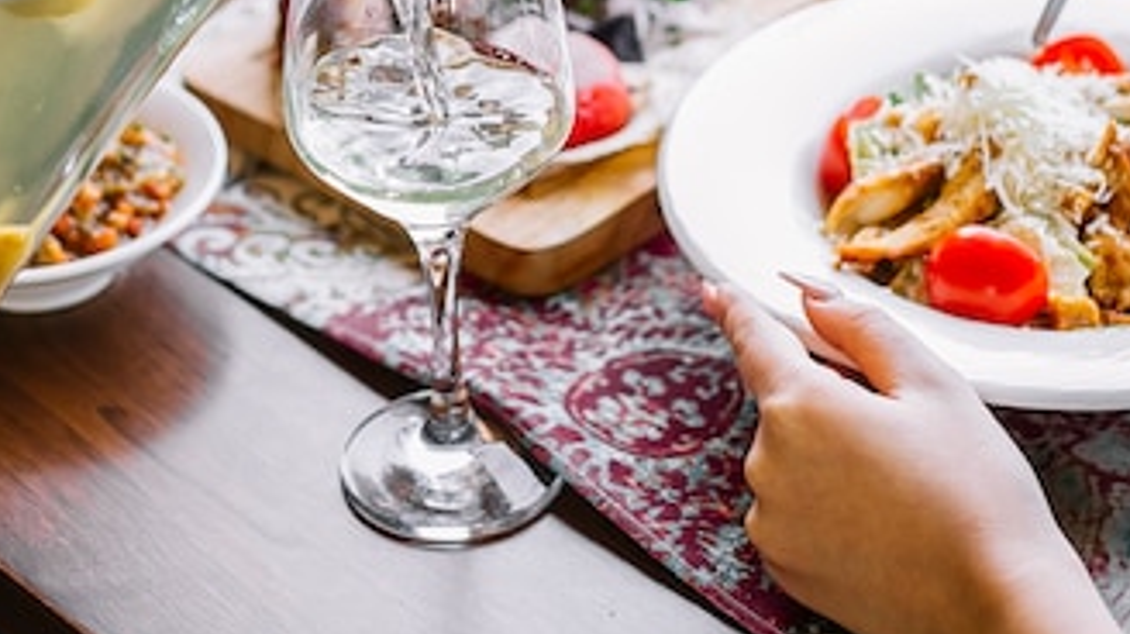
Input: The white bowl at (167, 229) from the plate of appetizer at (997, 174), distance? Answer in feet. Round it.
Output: It comes to 1 foot.
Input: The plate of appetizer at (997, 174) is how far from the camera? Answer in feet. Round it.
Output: 4 feet or so.
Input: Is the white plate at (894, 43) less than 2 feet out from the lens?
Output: Nope
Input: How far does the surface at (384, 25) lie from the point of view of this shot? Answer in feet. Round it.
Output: Approximately 4 feet.
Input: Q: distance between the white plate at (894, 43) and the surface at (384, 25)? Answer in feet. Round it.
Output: Somewhere around 1 foot.
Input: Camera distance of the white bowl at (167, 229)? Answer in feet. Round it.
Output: Approximately 4 feet.
